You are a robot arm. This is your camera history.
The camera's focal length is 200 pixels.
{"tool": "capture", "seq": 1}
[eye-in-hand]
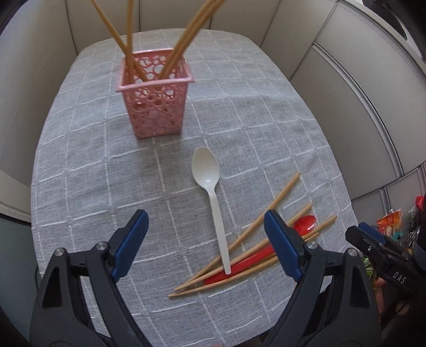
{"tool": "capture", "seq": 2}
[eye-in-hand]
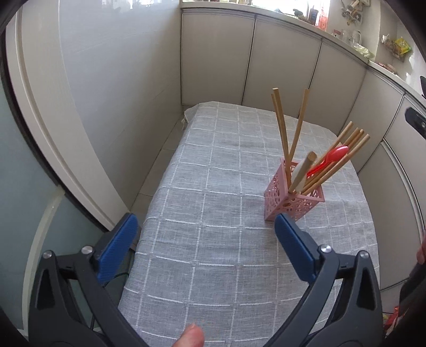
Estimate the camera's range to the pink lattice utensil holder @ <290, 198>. around 21.4 cm
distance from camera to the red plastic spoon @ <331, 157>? around 19.8 cm
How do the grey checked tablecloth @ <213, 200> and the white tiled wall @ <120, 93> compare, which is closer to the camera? the grey checked tablecloth
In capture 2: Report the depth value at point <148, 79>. around 54.0 cm
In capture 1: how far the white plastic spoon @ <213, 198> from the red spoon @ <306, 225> around 15.1 cm
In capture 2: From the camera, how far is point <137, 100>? around 50.8 cm
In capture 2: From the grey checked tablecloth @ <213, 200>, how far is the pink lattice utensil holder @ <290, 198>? around 14.1 cm
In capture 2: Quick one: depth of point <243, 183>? around 33.8 cm
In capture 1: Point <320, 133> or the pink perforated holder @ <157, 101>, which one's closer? the pink perforated holder @ <157, 101>
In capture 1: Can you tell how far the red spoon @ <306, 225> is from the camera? around 20.2 cm
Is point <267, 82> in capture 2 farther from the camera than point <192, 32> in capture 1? yes
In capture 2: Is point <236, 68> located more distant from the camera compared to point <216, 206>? yes
